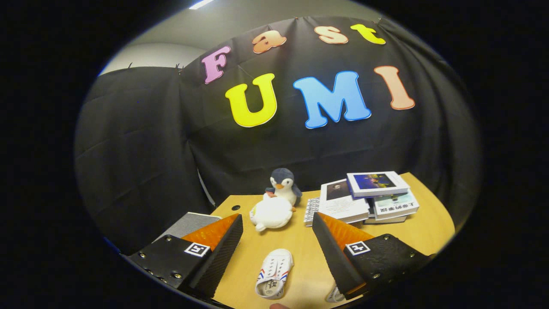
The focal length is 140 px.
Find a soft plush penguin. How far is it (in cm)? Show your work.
Location: (285, 190)
Opposite edges: (270, 181), (299, 190)
Span in pixels = √((299 − 270)² + (190 − 181)²) = 30 px
True span ≈ 13.5 cm
Depth = focal length × true span ÷ span in pixels = 140 × 13.5 ÷ 30 = 63.0 cm
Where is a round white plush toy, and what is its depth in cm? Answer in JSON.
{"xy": [271, 213], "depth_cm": 49.7}
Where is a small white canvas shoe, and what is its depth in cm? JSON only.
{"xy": [277, 265], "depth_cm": 28.1}
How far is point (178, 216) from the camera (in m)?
0.821
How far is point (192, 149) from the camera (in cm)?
103.6
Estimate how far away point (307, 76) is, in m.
0.582
